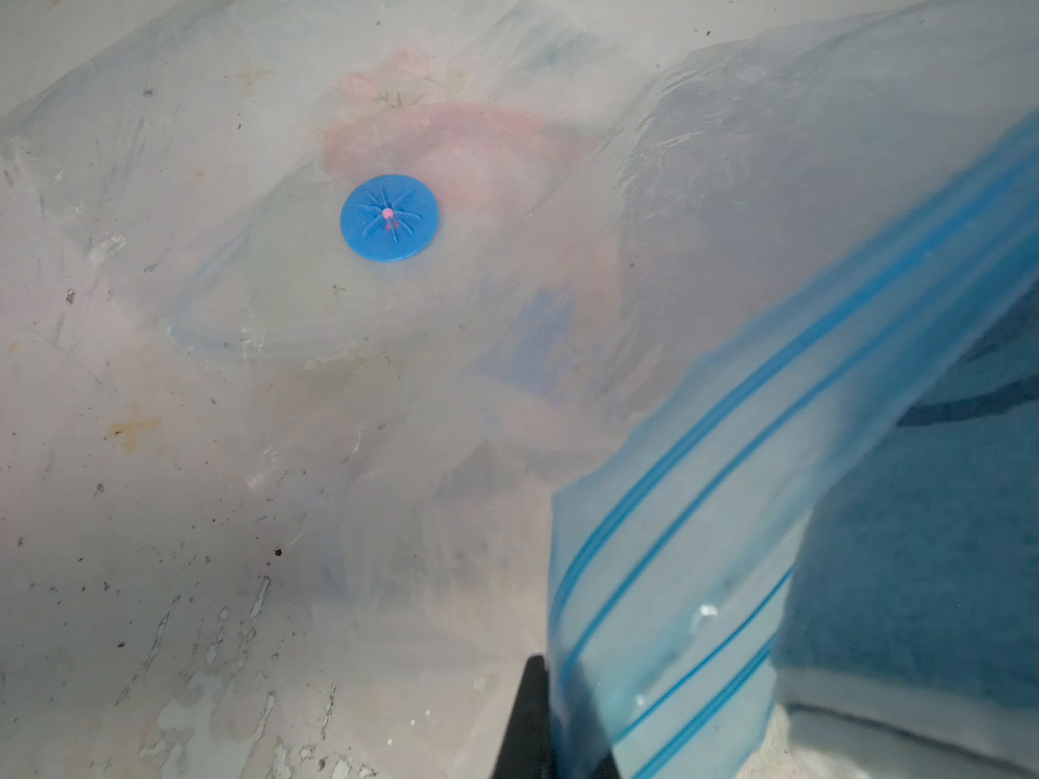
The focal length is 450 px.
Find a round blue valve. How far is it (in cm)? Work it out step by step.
Location: (390, 209)
Opposite edges: (341, 230), (438, 206)
Apparent size = sqrt((438 - 341)^2 + (230 - 206)^2) = 100 px
Physical size ≈ 5.4 cm
Distance from the camera = focal length * physical size / apparent size = 450 * 5.4 / 100 = 24.3 cm
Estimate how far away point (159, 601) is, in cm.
19.9
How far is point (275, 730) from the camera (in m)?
0.188
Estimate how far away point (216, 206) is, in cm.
25.3
